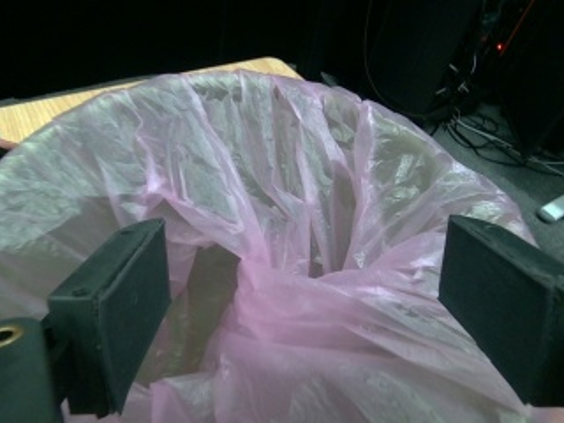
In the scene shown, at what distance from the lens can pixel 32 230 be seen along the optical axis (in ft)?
0.450

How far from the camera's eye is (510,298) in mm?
75

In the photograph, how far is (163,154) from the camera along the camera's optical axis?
0.175 meters

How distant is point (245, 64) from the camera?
0.634m

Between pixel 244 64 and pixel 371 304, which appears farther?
pixel 244 64

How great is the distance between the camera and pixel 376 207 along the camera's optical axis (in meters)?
0.183

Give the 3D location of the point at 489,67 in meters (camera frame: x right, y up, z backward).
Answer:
(0.965, 0.671, -1.797)

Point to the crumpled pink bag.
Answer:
[298, 265]

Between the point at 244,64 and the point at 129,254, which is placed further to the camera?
the point at 244,64

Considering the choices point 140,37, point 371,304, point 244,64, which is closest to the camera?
point 371,304

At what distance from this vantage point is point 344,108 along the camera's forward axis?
207mm

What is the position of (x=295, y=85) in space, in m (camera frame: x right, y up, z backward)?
(0.007, 0.070, -0.214)

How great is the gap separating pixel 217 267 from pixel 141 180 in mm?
66

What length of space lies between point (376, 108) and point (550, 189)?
5.864 ft

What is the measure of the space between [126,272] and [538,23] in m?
2.017

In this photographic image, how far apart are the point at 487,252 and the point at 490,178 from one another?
174.7 centimetres

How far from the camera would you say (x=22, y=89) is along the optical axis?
1058mm

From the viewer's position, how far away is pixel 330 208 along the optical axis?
19.9 centimetres
